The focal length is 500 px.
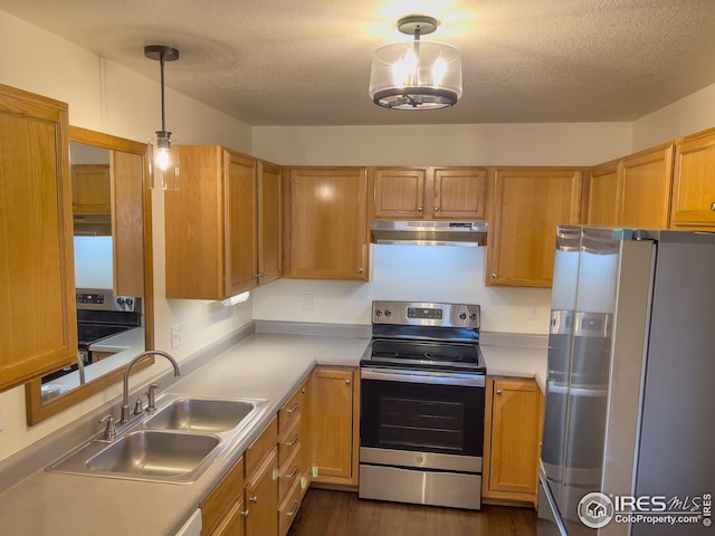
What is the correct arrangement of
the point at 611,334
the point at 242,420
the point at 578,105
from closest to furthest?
the point at 611,334 < the point at 242,420 < the point at 578,105

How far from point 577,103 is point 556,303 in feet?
4.28

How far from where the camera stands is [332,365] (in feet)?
10.2

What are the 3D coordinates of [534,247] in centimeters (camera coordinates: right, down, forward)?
(110, -13, 312)

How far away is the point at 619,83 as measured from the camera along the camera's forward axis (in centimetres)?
228

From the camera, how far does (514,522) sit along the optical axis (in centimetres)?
292

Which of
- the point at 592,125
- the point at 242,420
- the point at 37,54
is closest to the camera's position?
the point at 37,54

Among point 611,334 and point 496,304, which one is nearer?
point 611,334

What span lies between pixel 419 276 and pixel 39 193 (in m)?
2.66

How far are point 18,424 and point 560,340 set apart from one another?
1.91m

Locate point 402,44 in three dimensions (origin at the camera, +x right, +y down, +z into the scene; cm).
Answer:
(14, -68, 153)

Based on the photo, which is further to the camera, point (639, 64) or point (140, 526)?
point (639, 64)

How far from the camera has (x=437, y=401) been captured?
2.97m

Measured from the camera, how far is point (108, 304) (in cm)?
210

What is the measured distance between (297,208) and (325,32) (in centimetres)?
170

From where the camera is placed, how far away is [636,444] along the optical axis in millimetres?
1305

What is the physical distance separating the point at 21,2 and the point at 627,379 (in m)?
2.02

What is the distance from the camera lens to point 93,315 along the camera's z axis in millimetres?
2004

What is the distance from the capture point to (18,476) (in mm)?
1627

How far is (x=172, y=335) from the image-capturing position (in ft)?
8.42

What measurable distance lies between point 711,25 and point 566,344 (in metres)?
1.12

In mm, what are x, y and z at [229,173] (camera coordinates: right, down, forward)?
(-632, -467, 2480)
